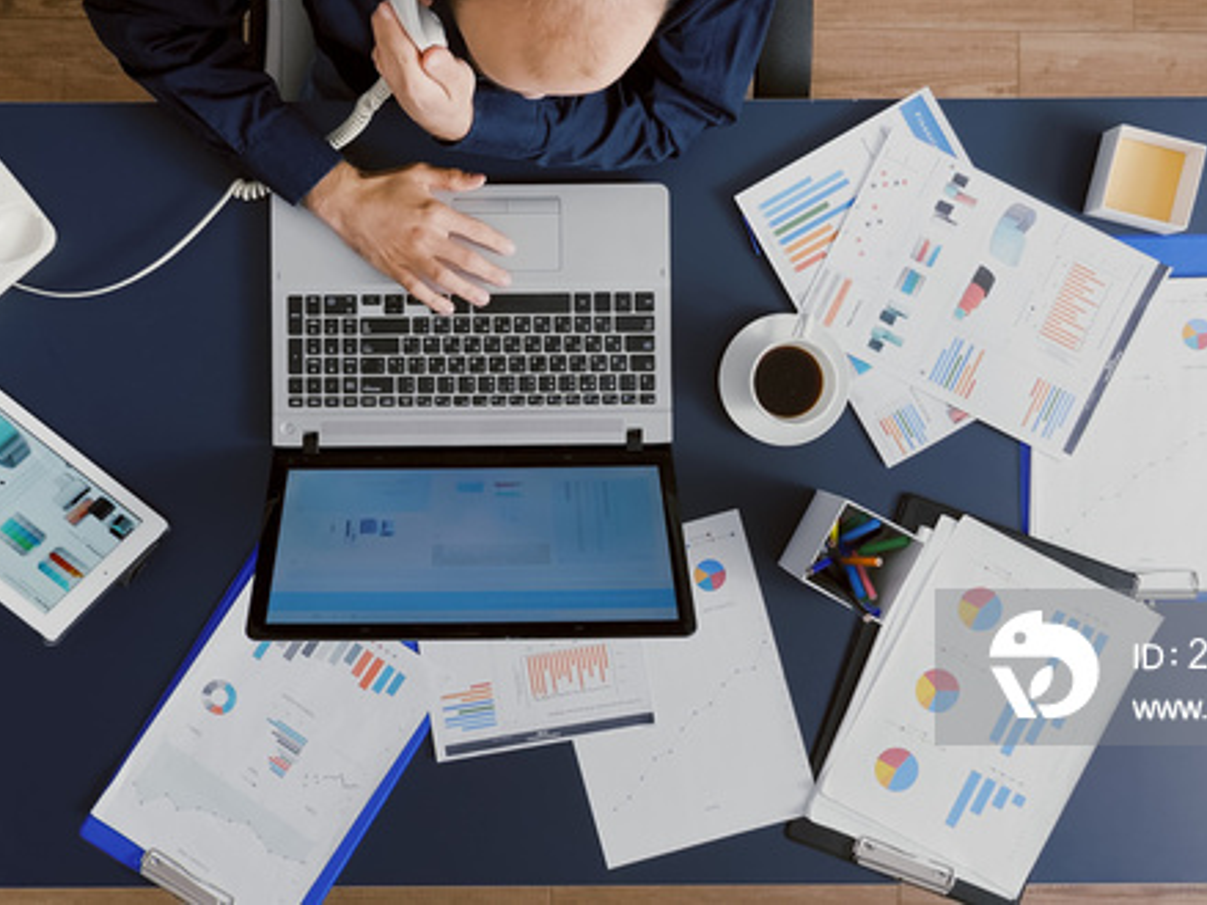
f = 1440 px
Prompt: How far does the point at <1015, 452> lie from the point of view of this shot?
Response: Approximately 1.34 m.

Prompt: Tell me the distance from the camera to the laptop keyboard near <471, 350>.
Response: Around 1.31 m.

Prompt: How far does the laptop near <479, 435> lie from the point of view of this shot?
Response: Depth: 1.31 m.

